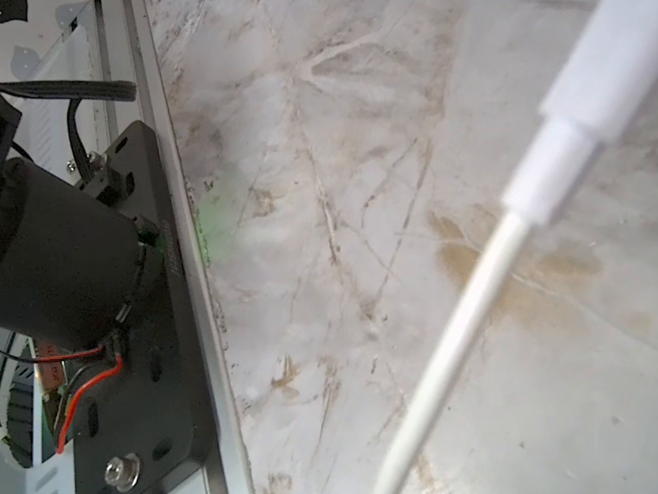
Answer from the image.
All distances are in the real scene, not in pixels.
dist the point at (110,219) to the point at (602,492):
21 cm
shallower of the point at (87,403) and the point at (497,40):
the point at (497,40)
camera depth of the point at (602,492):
12 cm
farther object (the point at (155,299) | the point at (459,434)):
the point at (155,299)
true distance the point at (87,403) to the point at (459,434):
17 cm
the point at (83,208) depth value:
24 cm
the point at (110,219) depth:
24 cm
